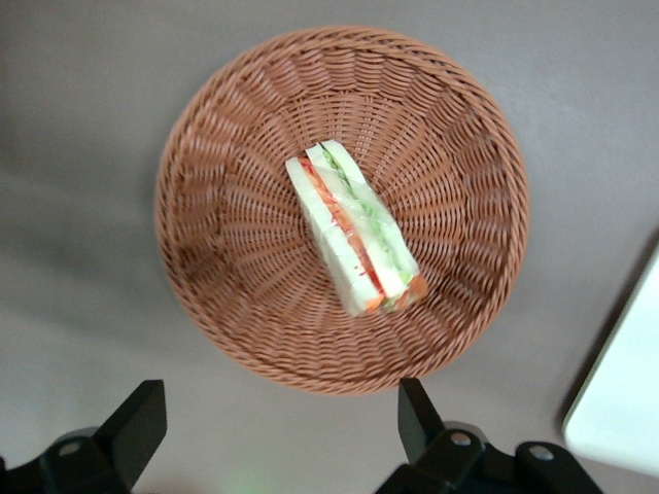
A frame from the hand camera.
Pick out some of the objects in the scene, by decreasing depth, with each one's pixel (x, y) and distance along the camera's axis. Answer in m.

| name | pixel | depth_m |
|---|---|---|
| brown wicker basket | [239, 255] | 0.366 |
| wrapped sandwich | [371, 266] | 0.261 |

